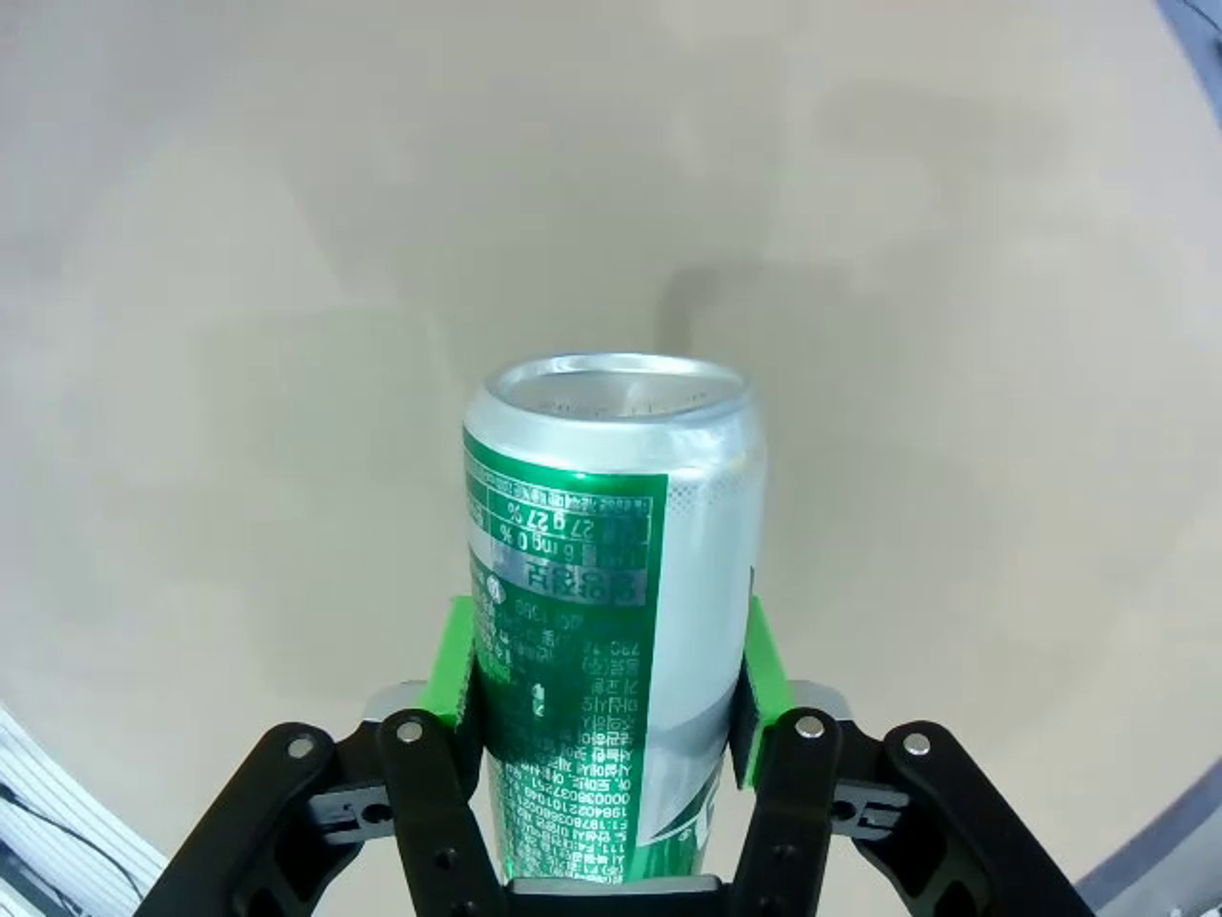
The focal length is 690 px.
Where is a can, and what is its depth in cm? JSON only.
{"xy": [617, 467], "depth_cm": 9.4}
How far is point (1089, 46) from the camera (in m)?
0.165
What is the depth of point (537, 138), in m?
0.176
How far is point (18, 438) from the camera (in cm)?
19.4
